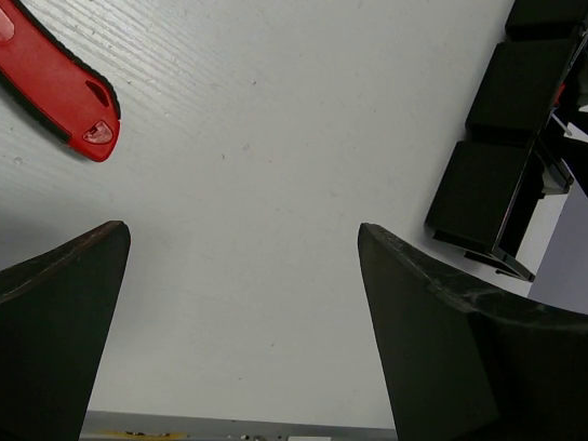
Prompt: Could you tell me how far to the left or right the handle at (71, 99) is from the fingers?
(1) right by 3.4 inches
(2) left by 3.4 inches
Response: 2

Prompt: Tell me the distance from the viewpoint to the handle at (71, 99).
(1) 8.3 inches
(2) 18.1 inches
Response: 1

